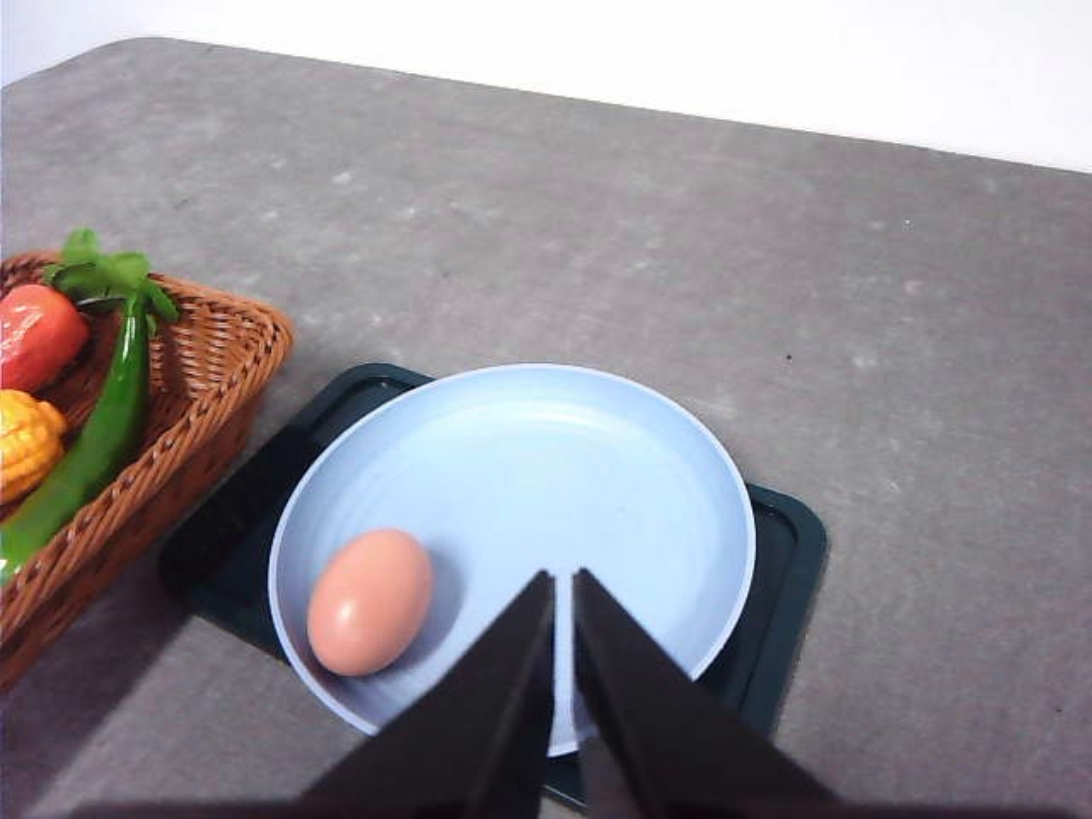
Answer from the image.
Question: Panning which way, left or right, would be a mistake if you want the egg seen at 372,589 centred in the shot?
Answer: Right.

Question: If this photo were rotated 90 degrees counterclockwise, would the basket seen at 214,359 end up nearer the bottom or top?
Answer: Bottom.

